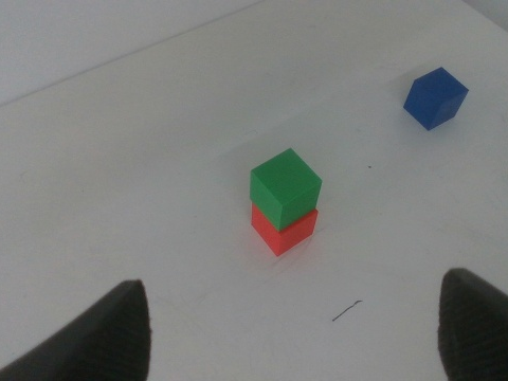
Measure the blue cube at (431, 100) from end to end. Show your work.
Physical size: about 6.8 cm
Opposite edges: (416, 117), (453, 77)
Apparent size = sqrt((453 - 416)^2 + (117 - 77)^2) = 54 px
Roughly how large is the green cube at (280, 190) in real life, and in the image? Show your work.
Physical size: about 6.7 cm
Opposite edges: (257, 206), (312, 170)
Apparent size = sqrt((312 - 257)^2 + (206 - 170)^2) = 66 px
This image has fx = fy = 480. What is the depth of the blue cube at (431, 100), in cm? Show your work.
Depth = focal length * physical size / apparent size = 480 * 6.8 / 54 = 60.4 cm
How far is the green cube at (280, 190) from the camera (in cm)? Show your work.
Depth = focal length * physical size / apparent size = 480 * 6.7 / 66 = 48.7 cm
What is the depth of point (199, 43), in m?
0.721
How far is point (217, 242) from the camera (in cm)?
53.7
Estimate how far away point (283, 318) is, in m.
0.491
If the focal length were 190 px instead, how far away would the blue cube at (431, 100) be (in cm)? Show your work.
Depth = focal length * physical size / apparent size = 190 * 6.8 / 54 = 23.9 cm
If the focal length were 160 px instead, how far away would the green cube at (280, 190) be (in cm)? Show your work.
Depth = focal length * physical size / apparent size = 160 * 6.7 / 66 = 16.2 cm
